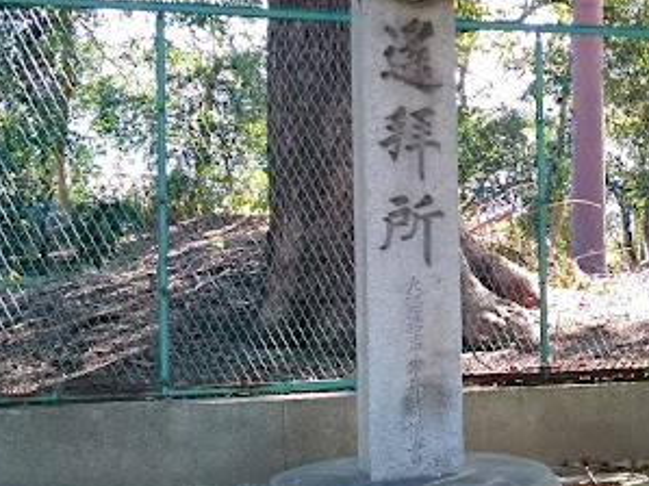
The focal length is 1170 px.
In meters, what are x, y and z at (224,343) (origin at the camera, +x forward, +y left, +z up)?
(7.26, 0.61, -0.62)

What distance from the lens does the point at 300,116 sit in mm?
7868

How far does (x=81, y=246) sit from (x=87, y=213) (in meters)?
0.19

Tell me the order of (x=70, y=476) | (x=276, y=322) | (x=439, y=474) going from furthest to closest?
(x=276, y=322)
(x=70, y=476)
(x=439, y=474)

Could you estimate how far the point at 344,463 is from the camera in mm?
5386

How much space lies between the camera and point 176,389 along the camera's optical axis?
21.5 feet

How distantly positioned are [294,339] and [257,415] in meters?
1.11

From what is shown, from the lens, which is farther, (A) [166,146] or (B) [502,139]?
(B) [502,139]

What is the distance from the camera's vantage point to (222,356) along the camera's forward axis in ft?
23.3

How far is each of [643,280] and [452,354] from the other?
5111mm

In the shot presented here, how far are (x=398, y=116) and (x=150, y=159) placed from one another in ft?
7.40

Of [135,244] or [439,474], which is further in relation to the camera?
[135,244]

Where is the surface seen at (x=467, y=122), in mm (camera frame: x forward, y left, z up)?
(8627, -1068, 898)

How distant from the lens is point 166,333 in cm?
649

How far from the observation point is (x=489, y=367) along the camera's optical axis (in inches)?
293

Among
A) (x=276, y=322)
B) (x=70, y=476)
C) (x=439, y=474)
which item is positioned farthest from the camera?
(x=276, y=322)

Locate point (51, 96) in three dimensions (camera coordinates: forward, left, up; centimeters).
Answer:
(662, 152, 82)

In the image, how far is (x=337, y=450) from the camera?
661cm

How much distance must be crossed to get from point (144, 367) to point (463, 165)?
2957 mm

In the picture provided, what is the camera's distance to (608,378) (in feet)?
23.5

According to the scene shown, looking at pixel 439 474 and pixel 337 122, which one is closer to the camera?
pixel 439 474

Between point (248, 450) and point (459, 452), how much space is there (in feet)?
5.87

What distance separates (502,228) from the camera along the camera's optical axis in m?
9.10
